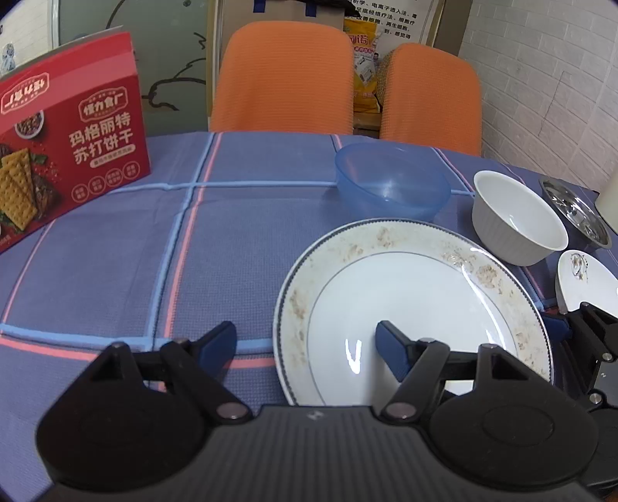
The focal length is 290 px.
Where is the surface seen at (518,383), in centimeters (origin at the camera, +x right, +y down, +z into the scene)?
(5.7, 3.6, 6.1)

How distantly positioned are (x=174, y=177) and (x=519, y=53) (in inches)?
44.68

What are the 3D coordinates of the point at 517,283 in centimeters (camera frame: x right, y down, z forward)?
(14.4, 2.0, 17.1)

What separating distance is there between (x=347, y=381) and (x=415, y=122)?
80.8 centimetres

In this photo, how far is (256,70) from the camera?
0.607 meters

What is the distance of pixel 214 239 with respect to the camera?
0.201m

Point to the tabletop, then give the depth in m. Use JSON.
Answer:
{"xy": [240, 232], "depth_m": 0.209}

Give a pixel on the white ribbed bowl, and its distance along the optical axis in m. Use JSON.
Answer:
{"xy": [520, 218], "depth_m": 0.257}

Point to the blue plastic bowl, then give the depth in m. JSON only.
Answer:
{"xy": [392, 182], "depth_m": 0.270}

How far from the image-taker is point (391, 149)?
258mm

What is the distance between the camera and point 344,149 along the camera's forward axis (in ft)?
0.772

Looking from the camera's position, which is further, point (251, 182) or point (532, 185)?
point (532, 185)

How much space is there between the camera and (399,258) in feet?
0.639

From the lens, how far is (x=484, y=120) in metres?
0.909

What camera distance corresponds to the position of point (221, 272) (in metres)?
0.181

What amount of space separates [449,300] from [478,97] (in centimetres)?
89.5

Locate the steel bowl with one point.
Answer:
(576,211)

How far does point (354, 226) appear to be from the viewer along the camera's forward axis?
0.613 ft

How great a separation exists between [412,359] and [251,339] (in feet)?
0.290

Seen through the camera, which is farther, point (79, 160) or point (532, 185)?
point (532, 185)
